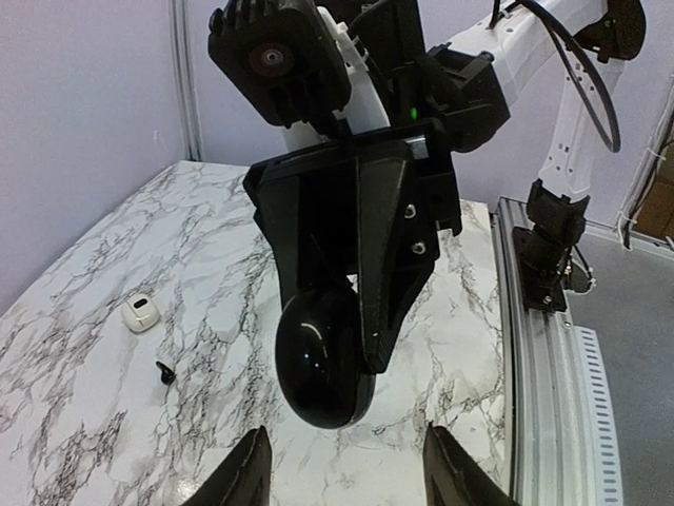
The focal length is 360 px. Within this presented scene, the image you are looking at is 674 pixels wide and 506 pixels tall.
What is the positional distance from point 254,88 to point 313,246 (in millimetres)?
67

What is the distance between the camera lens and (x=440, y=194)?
162mm

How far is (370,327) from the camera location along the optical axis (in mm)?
111

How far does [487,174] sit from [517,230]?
0.491 ft

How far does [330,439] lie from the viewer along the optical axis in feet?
1.00

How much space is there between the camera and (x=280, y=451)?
0.961 ft

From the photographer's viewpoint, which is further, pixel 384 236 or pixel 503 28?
pixel 503 28

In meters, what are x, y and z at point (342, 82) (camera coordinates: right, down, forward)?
(0.000, -0.061, 0.113)

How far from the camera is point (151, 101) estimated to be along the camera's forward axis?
635 millimetres

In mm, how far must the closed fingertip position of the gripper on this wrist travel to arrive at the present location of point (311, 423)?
13

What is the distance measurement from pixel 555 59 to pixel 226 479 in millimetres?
715

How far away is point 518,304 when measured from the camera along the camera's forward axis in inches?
17.74

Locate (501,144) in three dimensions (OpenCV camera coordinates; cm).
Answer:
(30.9, -22.4, 62.3)

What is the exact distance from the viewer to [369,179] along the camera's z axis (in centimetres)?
13.3

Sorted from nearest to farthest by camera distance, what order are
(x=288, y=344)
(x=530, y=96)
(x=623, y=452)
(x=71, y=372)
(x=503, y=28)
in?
(x=288, y=344)
(x=503, y=28)
(x=623, y=452)
(x=71, y=372)
(x=530, y=96)

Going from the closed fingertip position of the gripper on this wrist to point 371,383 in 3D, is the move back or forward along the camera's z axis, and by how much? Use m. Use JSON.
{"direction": "forward", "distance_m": 0.019}

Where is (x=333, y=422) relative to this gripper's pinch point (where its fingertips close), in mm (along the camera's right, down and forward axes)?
(-4, -6, 4)

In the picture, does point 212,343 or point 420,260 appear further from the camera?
point 212,343

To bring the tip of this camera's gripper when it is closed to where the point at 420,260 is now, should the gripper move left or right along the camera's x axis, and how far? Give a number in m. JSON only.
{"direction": "right", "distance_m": 0.034}

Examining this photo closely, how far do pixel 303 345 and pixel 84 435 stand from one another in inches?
13.84

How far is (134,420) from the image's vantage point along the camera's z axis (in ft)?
0.98

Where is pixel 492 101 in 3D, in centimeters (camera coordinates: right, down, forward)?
(10.9, -11.5, 22.7)

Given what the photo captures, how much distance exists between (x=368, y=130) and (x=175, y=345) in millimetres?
344

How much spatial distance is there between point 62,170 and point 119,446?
0.47 m

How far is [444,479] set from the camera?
0.217 feet

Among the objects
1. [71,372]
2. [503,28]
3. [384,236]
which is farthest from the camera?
[71,372]

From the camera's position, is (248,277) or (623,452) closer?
(623,452)
